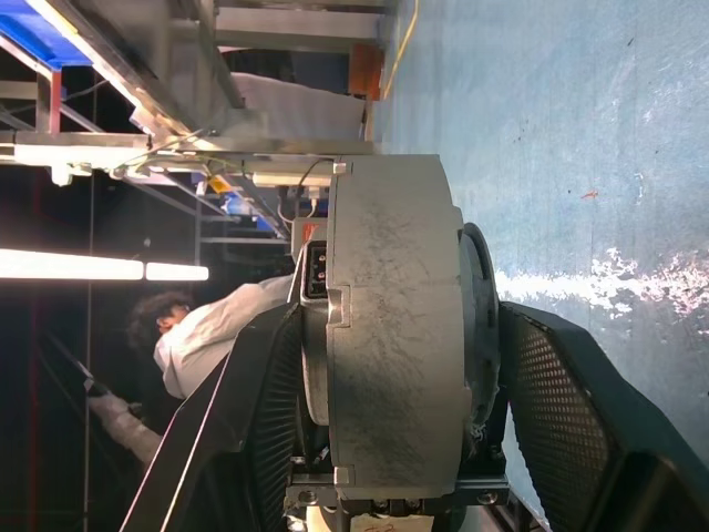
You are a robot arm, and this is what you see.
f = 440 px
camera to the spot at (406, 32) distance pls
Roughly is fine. The spot at (406, 32) has a depth from the camera of 67cm.
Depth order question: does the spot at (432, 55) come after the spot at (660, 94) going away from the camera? Yes.
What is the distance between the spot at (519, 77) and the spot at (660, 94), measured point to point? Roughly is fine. The spot at (660, 94) lies at a distance from the spot at (519, 77) of about 13cm.
